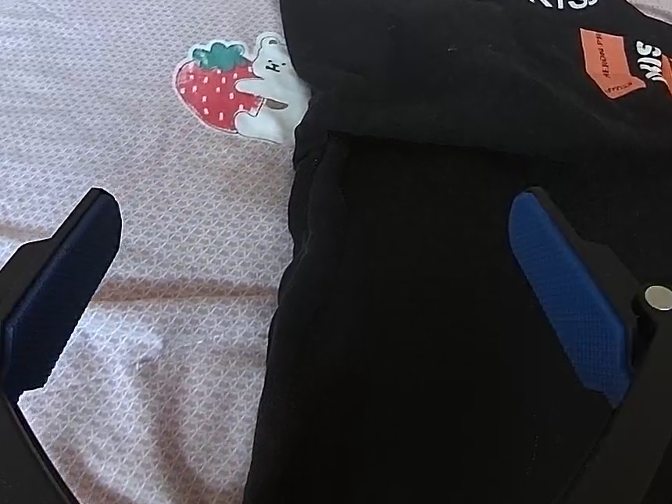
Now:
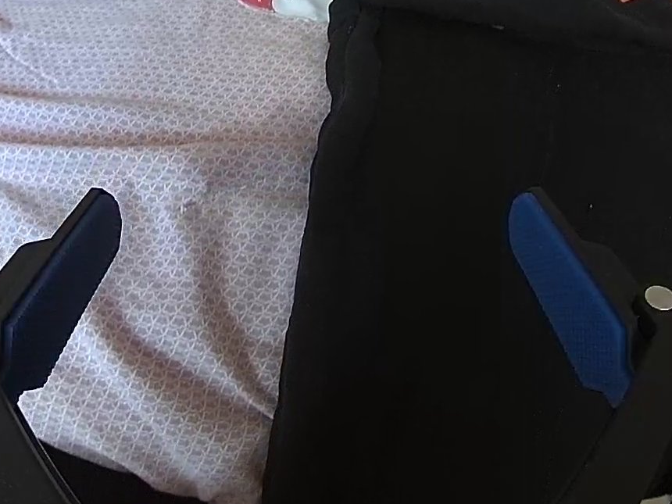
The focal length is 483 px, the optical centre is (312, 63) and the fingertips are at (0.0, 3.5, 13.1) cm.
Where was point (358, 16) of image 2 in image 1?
[325, 145]
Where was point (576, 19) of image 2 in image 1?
[560, 135]
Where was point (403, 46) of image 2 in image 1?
[372, 176]
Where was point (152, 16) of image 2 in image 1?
[108, 135]
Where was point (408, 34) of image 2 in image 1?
[378, 161]
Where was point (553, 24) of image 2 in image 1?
[536, 141]
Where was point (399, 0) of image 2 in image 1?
[370, 126]
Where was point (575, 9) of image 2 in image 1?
[560, 122]
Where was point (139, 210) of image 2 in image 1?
[95, 360]
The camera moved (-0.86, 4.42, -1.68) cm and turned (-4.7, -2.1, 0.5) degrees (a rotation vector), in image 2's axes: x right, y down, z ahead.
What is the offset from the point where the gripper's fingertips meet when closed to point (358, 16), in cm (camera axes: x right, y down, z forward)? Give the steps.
Match in image 1: (325, 145)
Lens distortion: small
Without the rotation = (325, 145) rotated by (4.7, 2.1, -0.5) degrees = (343, 105)
Shift in y = 105 − 16 = 89 px
Pixels from centre = 105 − 63 = 42 px
Depth = (focal length × move down − pixels from centre × move ahead) / shift = (483 × 4.42 − 42 × (-1.68)) / 89 = (2134.86 − (-70.56)) / 89 = 2205.42 / 89 = 24.8 cm
Right of the camera = (x − centre x) × depth / focal length = (358 − 312) × 24.8 / 483 = 2.4 cm
Down from the camera = (y − centre y) × depth / focal length = (16 − 63) × 24.8 / 483 = -2.4 cm
Offset = (right, down, depth) − fingertips = (2.4, -2.4, 24.8) − (0.0, 3.5, 13.1) = (2.4, -5.9, 11.7) cm
Is that point where the fingertips would close? no
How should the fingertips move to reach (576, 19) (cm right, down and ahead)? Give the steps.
Match in image 1: (560, 135)
Lens distortion: too large to triangulate
Depth by eye ≈ 25.6 cm
Right of the camera ≈ 15.7 cm
Down from the camera ≈ -2.6 cm
Offset = (right, down, depth) − fingertips = (15.7, -2.6, 25.6) − (0.0, 3.5, 13.1) = (15.7, -6.1, 12.5) cm
Is that point where the fingertips would close? no
